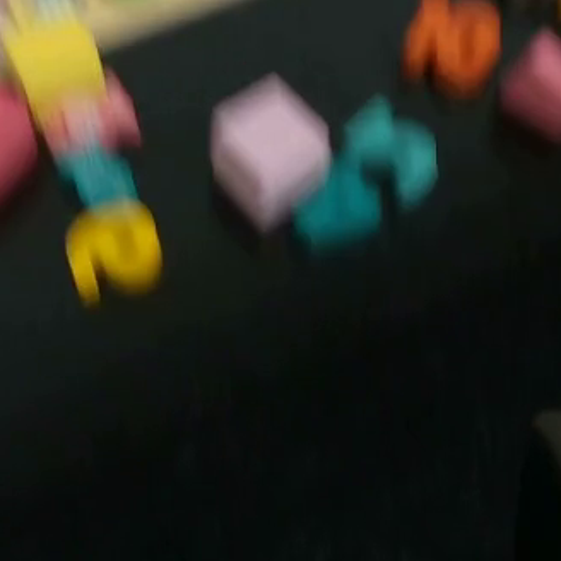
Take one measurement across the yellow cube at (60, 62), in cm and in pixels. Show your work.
Physical span ≈ 3.7 cm
Edge pixels: (16, 77), (96, 51)
Span in pixels = √((96 − 16)² + (77 − 51)²) = 84 px
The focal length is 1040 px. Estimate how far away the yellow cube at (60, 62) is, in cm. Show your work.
Distance from the camera = focal length × physical span ÷ span in pixels = 1040 × 3.7 ÷ 84 = 45.8 cm
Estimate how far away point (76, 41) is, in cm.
46.9
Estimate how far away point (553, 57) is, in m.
0.46
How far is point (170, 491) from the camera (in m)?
0.39
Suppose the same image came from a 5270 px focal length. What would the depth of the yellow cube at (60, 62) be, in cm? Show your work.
Distance from the camera = focal length × physical span ÷ span in pixels = 5270 × 3.7 ÷ 84 = 232.1 cm
